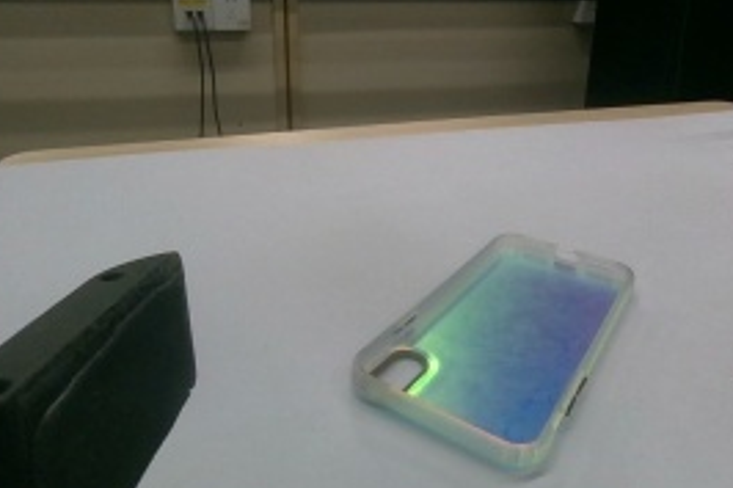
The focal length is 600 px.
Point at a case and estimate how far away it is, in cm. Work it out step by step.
Position in the image: (502, 354)
Edges: (424, 298), (587, 379)
Size in pixels = √((587 − 424)² + (379 − 298)²) = 182 px
Actual size ≈ 8.0 cm
Distance from the camera = focal length × actual size ÷ size in pixels = 600 × 8.0 ÷ 182 = 26.4 cm
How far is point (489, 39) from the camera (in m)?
1.748
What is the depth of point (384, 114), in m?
1.715
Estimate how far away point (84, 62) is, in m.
1.307
